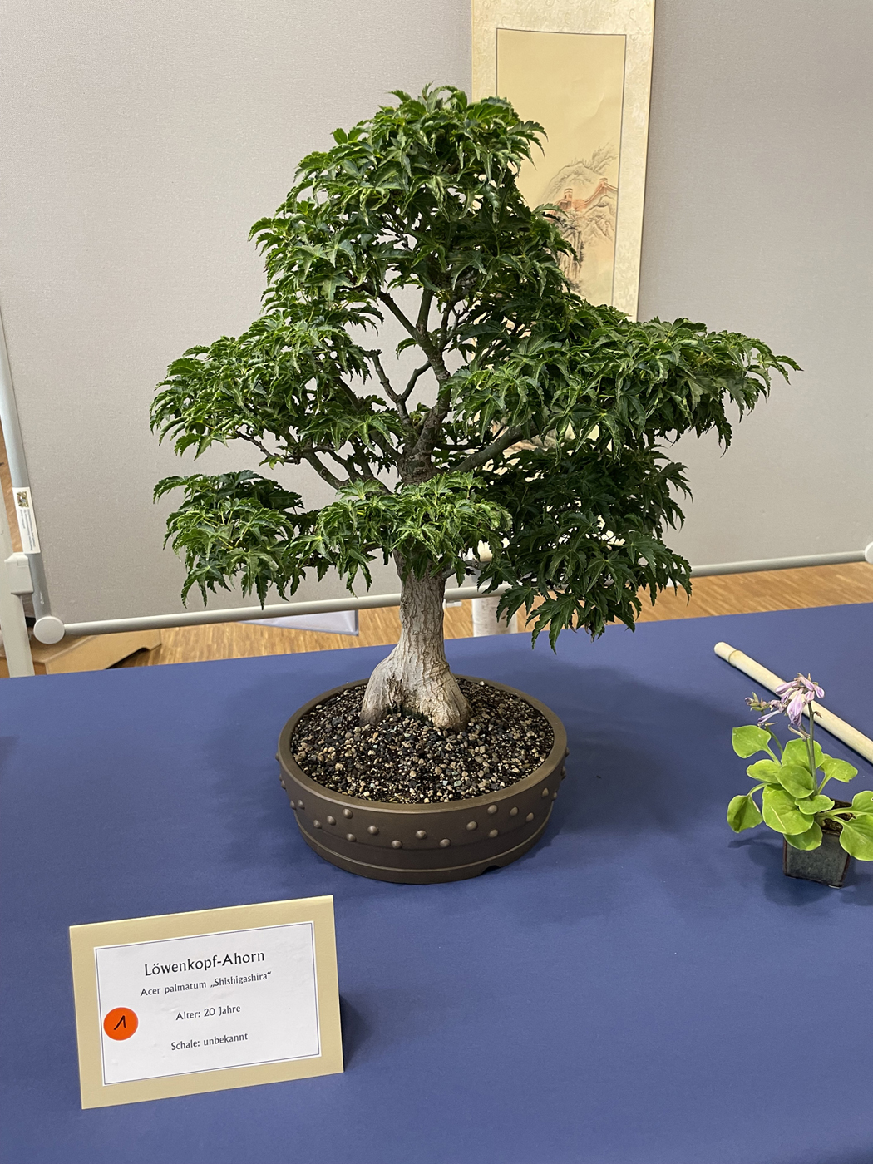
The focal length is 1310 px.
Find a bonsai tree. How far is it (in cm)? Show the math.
Position in the image: (465, 412)
Edges: (283, 203), (632, 626)
Apparent span = √((632 − 283)² + (626 − 203)²) = 548 px
Real span ≈ 60.5 cm
Distance from the camera = focal length × real span / apparent span = 1310 × 60.5 / 548 = 144.6 cm
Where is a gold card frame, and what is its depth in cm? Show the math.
Position in the image: (191, 929)
Edges: (77, 1024), (335, 971)
Apparent span = √((335 − 77)² + (1024 − 971)²) = 263 px
Real span ≈ 25.1 cm
Distance from the camera = focal length × real span / apparent span = 1310 × 25.1 / 263 = 125.0 cm
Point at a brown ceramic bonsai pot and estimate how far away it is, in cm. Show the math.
Position in the image: (422, 824)
Edges: (297, 822), (550, 812)
Apparent span = √((550 − 297)² + (822 − 812)²) = 253 px
Real span ≈ 28.9 cm
Distance from the camera = focal length × real span / apparent span = 1310 × 28.9 / 253 = 149.6 cm
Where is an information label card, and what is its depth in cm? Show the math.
Position in the image: (205, 1000)
Edges: (77, 1023), (335, 977)
Apparent span = √((335 − 77)² + (1023 − 977)²) = 262 px
Real span ≈ 25.0 cm
Distance from the camera = focal length × real span / apparent span = 1310 × 25.0 / 262 = 125.0 cm
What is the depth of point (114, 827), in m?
1.614
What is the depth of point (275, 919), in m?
1.260
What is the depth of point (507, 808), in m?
1.482
